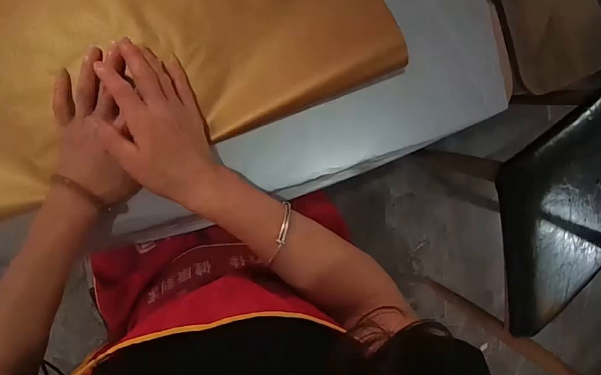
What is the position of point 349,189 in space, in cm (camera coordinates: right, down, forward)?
(12.8, 0.5, 98.3)

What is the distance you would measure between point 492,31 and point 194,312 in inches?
18.52

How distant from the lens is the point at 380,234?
1.01 metres

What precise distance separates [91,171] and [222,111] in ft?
0.44

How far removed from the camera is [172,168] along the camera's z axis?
0.29 meters

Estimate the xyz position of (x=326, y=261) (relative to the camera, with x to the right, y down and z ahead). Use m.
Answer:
(0.023, 0.062, 0.315)

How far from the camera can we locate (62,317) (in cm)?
83.4

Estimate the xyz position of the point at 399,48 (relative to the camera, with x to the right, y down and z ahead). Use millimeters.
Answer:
(105, -134, 356)

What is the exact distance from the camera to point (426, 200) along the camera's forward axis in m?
0.99

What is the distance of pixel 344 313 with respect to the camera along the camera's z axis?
1.045 feet

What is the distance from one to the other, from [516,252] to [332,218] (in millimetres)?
385

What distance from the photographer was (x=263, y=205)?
0.32 metres

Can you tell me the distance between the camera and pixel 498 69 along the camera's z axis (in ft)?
1.44

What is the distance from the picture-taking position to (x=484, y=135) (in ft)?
3.44

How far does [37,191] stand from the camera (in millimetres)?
295
